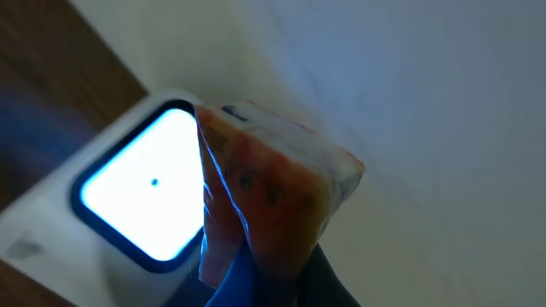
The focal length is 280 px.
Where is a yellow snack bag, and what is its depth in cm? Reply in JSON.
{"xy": [283, 176], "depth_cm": 6.6}
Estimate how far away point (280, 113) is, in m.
0.219
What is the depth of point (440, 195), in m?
0.209
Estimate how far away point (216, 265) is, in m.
0.106
